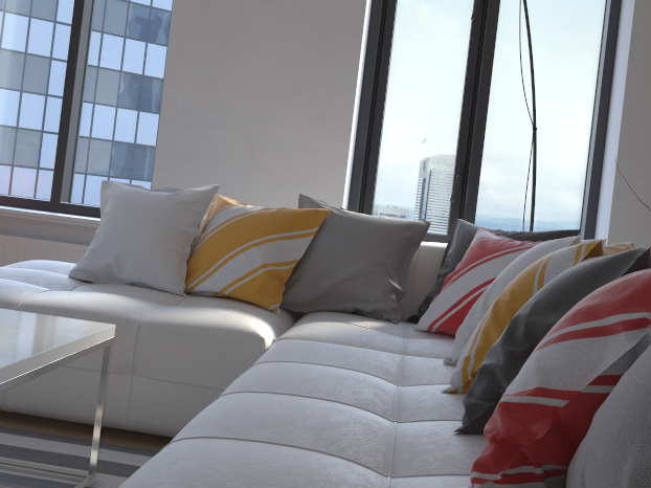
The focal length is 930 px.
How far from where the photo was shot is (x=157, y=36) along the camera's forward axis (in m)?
5.23

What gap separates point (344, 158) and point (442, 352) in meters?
1.94

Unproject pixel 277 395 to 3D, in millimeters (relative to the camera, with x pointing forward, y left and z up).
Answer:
(2026, 103, -325)

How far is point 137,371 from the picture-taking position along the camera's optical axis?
294cm

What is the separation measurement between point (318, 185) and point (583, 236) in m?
1.43

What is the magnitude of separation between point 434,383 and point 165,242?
1.49m

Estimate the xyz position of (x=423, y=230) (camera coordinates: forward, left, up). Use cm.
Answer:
(371, -39, 5)

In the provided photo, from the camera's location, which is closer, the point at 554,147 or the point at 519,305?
the point at 519,305

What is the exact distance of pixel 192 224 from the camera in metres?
3.66

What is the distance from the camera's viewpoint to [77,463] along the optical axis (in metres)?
2.71

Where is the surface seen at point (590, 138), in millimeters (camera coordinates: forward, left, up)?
(5005, -1422, 566)

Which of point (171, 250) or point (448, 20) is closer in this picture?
point (171, 250)

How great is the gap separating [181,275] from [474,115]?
219 cm

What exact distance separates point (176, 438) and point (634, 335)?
31.8 inches

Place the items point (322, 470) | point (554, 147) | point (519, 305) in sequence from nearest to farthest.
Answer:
point (322, 470) < point (519, 305) < point (554, 147)

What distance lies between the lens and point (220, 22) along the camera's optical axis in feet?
15.5

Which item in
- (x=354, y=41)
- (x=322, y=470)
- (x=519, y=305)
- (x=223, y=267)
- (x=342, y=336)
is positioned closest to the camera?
(x=322, y=470)

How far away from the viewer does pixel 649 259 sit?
172cm

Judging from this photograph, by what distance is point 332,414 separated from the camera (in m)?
1.86

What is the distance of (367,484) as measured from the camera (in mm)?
1473

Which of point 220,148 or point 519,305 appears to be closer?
point 519,305

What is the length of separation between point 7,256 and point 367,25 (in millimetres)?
2285

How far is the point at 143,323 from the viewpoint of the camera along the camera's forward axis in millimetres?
2957
